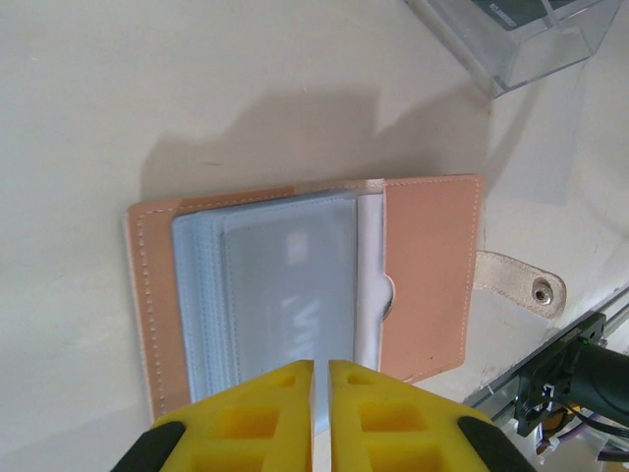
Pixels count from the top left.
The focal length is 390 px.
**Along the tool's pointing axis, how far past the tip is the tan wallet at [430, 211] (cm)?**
Estimated 9.4 centimeters.

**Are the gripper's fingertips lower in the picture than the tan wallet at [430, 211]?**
Yes.

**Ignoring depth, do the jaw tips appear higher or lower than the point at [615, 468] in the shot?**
The jaw tips are higher in the shot.

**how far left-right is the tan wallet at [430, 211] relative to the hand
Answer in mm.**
Roughly 50 millimeters to the right for the tan wallet at [430, 211].

